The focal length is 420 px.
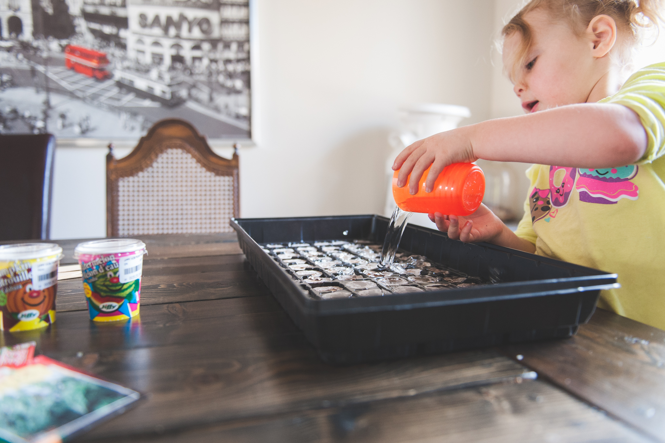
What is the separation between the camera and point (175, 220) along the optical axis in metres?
1.62

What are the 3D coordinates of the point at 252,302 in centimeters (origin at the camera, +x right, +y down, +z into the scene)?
(-12, 12, 62)

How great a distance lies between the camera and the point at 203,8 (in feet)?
7.00

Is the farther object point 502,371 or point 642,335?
point 642,335

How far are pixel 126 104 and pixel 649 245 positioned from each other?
217cm

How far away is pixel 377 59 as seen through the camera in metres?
2.47

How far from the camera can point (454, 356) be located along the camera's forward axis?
445mm

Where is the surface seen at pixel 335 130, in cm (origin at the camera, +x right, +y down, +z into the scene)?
(2, -53, 244)

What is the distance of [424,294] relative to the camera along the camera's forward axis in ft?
1.34

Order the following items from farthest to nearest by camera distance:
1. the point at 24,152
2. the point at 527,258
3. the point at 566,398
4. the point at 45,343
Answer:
the point at 24,152, the point at 527,258, the point at 45,343, the point at 566,398

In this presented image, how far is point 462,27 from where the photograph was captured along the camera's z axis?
8.49ft

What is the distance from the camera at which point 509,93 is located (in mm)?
2469

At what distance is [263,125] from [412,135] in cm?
82

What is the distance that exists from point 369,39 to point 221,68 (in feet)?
2.87

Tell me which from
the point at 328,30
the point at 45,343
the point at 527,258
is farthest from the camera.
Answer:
the point at 328,30

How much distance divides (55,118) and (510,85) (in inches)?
96.1

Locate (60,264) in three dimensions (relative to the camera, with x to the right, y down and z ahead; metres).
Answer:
(-0.56, 0.09, 0.86)

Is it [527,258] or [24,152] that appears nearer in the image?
[527,258]

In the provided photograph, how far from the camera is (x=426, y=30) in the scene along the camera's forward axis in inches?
99.8

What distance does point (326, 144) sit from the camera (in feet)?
7.99

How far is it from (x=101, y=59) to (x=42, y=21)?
0.96ft

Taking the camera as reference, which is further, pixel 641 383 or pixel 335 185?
pixel 335 185

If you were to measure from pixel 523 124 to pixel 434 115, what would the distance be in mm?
1700
